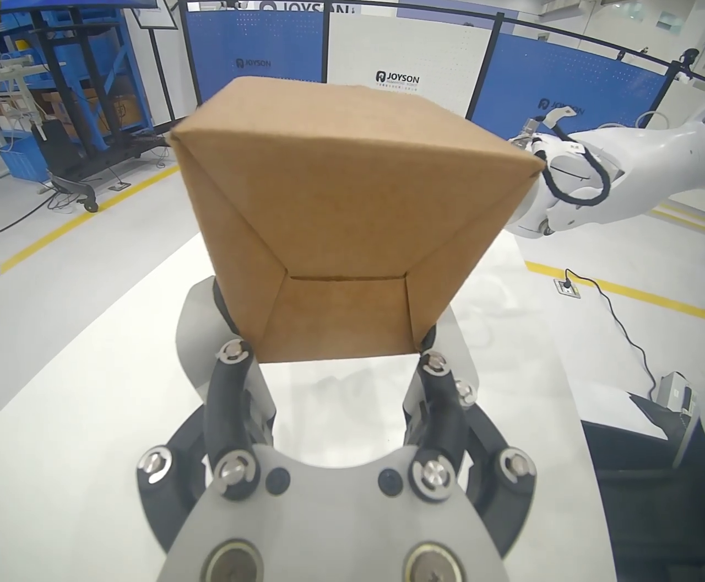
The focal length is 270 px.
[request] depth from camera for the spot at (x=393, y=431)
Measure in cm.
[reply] About 26.0cm from the camera.
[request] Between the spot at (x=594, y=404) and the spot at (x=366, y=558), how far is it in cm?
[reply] I'd say 80.6cm.
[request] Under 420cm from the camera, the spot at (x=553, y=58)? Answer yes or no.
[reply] Yes.
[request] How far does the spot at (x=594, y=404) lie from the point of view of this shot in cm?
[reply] 56.3cm from the camera.
